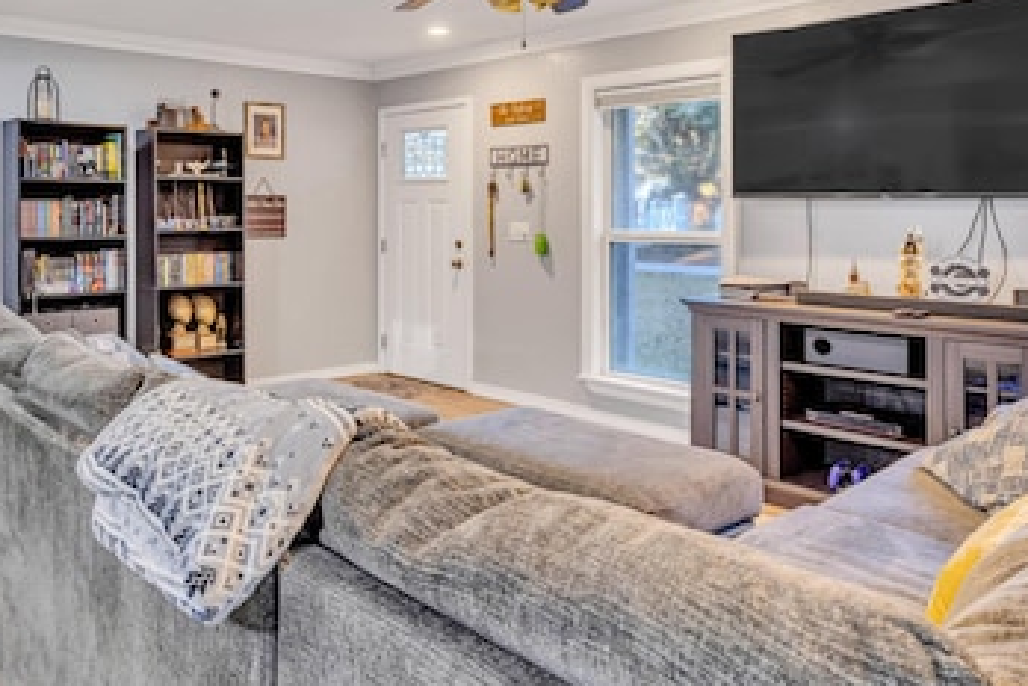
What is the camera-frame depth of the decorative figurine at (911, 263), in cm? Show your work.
Edge pixels: (915, 229), (910, 297)
True span across the view ≈ 29.3 cm
Apparent span = √((915 − 910)² + (297 − 229)²) = 68 px
Focal length ≈ 880 px
Depth = focal length × true span / apparent span = 880 × 29.3 / 68 = 379.2 cm
